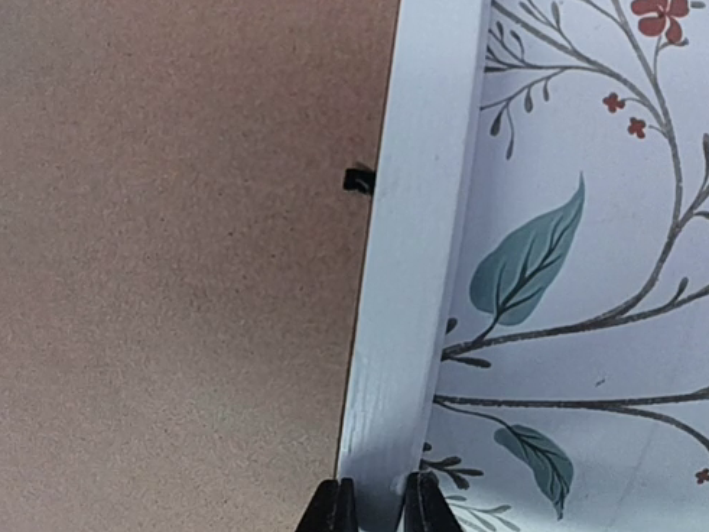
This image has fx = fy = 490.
Question: need distance the surface at 224,104 to the surface at 592,3
Options: 12.4 centimetres | 8.3 centimetres
Answer: 8.3 centimetres

Question: which one is more distant the surface at 592,3 or the surface at 204,142
Options: the surface at 204,142 | the surface at 592,3
Answer: the surface at 204,142

Question: how far the surface at 464,365 from the surface at 631,62
Options: 0.8 centimetres | 1.7 centimetres | 3.5 centimetres | 7.1 centimetres
Answer: 7.1 centimetres

Question: What's the camera's distance to the surface at 464,365?
Options: 10.0 centimetres | 2.6 centimetres | 1.3 centimetres | 5.1 centimetres
Answer: 10.0 centimetres

Question: the depth at the surface at 631,62?
Options: 8.1 centimetres | 16.6 centimetres
Answer: 8.1 centimetres

Question: For the log: distance between the surface at 204,142 and the surface at 653,12?
Options: 19.4 centimetres | 36.7 centimetres | 10.3 centimetres | 5.4 centimetres
Answer: 10.3 centimetres

Question: So how far away from us is the surface at 224,104 in this picture?
Options: 5.8 centimetres | 10.6 centimetres
Answer: 10.6 centimetres

Question: What's the camera depth reading for the surface at 653,12?
Options: 1.9 centimetres | 3.8 centimetres | 7.7 centimetres
Answer: 7.7 centimetres

